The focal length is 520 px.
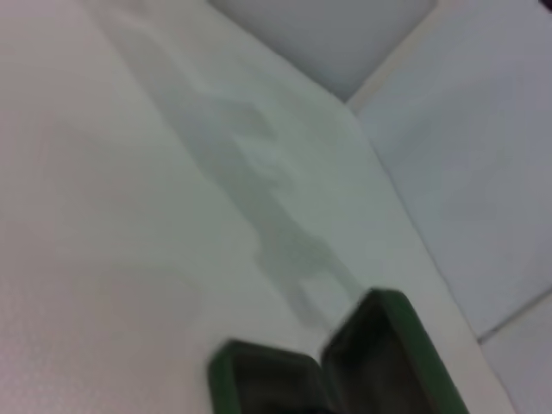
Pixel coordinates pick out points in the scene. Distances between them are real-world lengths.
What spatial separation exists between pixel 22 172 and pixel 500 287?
0.373 meters

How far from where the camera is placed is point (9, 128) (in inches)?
9.23

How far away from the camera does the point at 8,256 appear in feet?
0.646

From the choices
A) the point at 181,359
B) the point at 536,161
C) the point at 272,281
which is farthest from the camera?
the point at 536,161

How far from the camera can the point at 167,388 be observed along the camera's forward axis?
20.6 cm

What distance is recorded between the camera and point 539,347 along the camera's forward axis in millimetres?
398

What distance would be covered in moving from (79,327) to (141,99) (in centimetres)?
16.7

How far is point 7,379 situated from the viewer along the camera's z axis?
0.550 feet

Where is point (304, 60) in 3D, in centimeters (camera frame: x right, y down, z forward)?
(2.7, -17.1, 60.7)

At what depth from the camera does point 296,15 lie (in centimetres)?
56.0

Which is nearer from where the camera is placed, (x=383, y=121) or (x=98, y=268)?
(x=98, y=268)

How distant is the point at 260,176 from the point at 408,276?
0.157 metres

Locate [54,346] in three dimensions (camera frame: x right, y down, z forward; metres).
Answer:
(-0.080, 0.049, 0.186)

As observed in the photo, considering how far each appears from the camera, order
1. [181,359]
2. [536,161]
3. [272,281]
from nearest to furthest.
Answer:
[181,359]
[272,281]
[536,161]

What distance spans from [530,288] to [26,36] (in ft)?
1.297

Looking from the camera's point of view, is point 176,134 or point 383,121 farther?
point 383,121

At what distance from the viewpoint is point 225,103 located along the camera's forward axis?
1.316 ft

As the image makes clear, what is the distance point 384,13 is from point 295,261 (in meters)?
0.381

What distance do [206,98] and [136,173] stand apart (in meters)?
0.128

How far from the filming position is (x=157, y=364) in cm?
21.0

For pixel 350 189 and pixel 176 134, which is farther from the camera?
pixel 350 189

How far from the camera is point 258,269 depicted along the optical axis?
29.8 cm

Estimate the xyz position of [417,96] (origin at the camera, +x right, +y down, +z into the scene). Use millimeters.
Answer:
(152, -126, 589)
